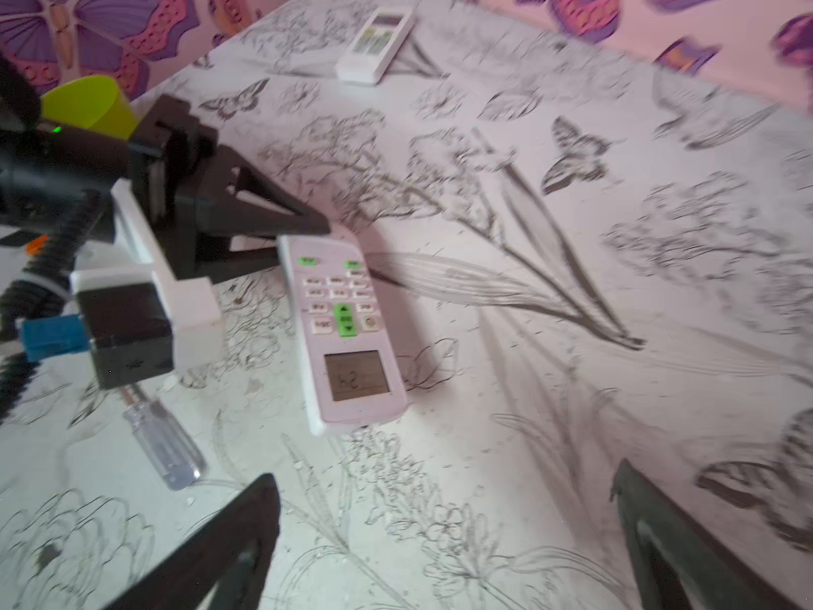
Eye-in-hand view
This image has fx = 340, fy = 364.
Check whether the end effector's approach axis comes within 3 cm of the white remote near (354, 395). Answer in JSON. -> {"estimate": false}
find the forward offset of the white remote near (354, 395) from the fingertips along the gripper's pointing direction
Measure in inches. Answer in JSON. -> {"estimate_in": 3.3}
